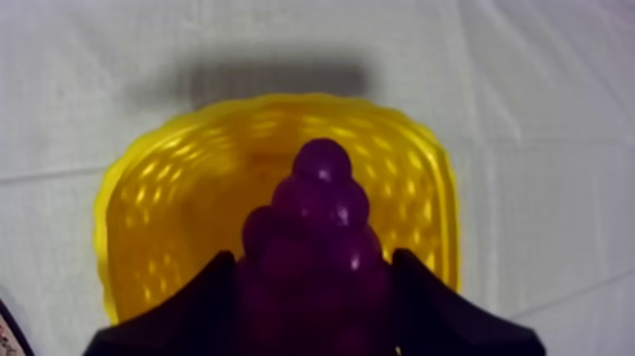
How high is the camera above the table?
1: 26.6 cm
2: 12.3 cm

1

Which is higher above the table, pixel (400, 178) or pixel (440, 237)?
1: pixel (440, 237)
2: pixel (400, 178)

1

